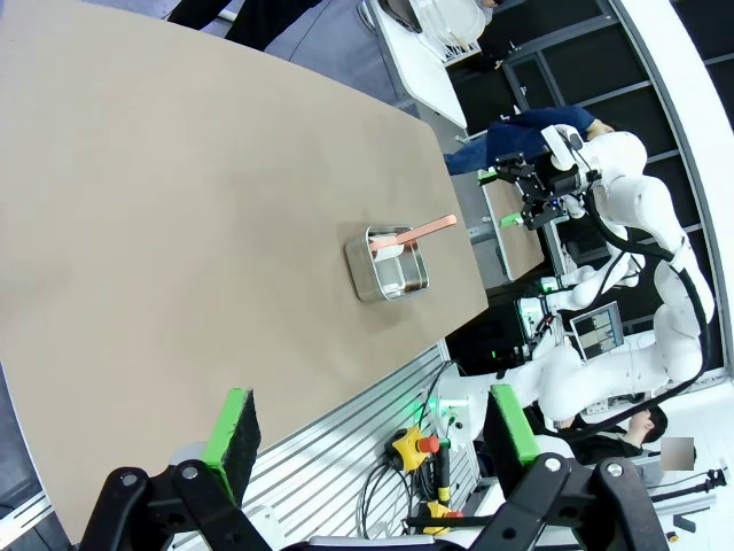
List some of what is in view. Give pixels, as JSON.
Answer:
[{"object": "pan", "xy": [391, 261]}]

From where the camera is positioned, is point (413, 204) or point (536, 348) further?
point (536, 348)

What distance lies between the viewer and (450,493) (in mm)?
962

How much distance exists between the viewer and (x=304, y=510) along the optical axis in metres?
0.647

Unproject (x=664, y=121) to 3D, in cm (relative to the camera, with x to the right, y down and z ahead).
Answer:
(320.2, -172.4, 341.2)

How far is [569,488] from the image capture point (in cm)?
9.1

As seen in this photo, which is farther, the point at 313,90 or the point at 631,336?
the point at 631,336

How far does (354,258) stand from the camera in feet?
2.193

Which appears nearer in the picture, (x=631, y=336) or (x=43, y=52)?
(x=43, y=52)

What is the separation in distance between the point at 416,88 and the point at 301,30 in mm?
1513

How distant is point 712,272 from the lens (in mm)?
3335

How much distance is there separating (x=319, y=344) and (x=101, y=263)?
318 millimetres

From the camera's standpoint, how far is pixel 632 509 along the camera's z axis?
0.246 ft

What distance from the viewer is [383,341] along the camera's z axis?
71.4 cm

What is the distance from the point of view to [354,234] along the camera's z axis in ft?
2.393

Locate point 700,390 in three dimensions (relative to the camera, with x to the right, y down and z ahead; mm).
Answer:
(3715, 1205, 3450)

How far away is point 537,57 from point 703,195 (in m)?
2.471

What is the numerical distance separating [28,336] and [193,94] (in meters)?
0.375
